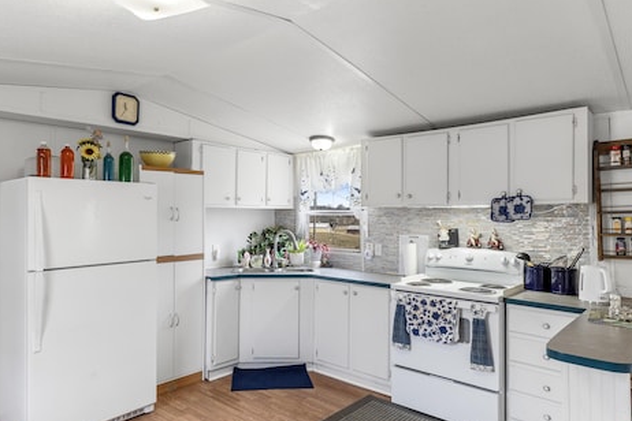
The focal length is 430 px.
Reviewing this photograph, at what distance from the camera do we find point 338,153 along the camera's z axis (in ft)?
14.9

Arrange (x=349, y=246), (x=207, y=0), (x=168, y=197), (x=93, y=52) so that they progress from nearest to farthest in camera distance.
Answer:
1. (x=207, y=0)
2. (x=93, y=52)
3. (x=168, y=197)
4. (x=349, y=246)

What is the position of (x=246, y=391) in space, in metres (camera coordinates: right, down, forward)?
(-0.59, 1.53, 3.59)

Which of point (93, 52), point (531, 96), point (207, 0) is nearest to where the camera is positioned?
point (207, 0)

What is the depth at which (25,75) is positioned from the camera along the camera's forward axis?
269 cm

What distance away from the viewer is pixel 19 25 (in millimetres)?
1944

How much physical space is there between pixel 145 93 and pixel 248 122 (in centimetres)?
92

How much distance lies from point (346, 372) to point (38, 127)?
10.8 feet

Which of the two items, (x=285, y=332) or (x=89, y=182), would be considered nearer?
(x=89, y=182)

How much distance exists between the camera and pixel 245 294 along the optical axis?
4.03 meters

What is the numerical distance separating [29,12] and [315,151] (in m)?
3.15

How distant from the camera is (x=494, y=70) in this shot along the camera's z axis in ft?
8.60

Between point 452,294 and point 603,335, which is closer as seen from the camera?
point 603,335

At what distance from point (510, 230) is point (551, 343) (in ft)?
5.70

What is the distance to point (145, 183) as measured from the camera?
3175mm

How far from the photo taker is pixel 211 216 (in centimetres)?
425

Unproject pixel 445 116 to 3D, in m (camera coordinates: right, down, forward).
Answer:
(1.00, -0.74, 3.44)

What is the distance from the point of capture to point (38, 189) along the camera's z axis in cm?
258

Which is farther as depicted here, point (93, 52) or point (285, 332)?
point (285, 332)

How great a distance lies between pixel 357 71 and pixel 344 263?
2334mm

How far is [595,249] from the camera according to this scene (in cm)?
313

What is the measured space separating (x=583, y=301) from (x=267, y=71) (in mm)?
2530

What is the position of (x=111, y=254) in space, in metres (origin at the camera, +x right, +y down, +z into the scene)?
(-1.46, 0.31, 2.94)
